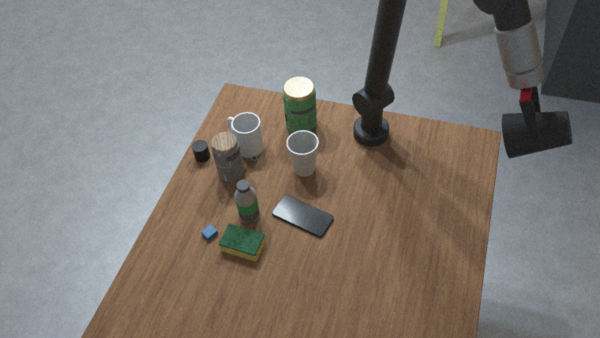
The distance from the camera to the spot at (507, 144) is 1.03 meters.
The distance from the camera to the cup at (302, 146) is 1.44 meters.
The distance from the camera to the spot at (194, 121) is 2.44 meters.
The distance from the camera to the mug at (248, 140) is 1.44 meters.
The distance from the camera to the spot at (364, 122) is 1.47 meters.
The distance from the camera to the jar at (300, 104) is 1.44 meters.
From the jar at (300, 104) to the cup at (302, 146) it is 0.11 meters.
